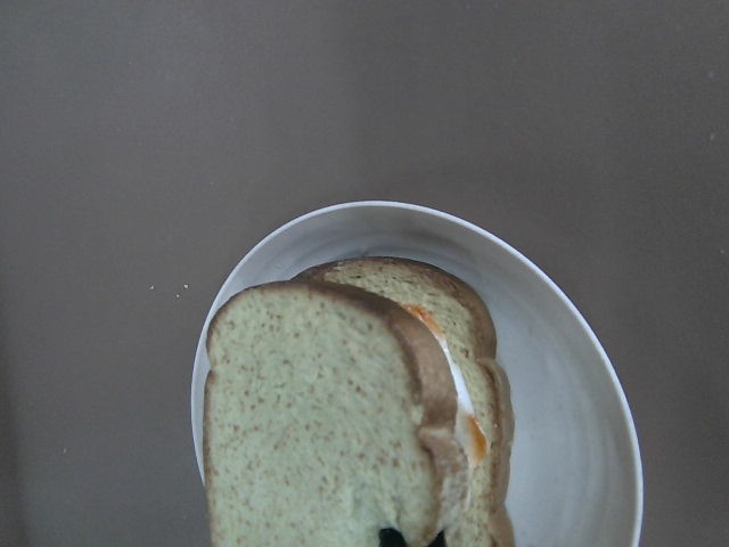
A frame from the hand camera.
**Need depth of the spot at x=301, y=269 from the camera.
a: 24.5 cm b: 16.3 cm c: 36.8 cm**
a

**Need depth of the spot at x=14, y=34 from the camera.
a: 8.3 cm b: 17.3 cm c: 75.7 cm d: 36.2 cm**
d

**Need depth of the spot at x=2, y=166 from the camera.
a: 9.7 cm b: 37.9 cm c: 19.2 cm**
b

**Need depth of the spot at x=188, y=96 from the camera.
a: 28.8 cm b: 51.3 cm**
a

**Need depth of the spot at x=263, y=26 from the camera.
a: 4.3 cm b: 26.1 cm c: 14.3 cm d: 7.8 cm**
b

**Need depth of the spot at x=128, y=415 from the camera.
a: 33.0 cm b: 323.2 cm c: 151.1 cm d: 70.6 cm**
a

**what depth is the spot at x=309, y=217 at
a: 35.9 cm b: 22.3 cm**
b

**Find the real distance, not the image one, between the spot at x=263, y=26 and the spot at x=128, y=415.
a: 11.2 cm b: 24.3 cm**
b

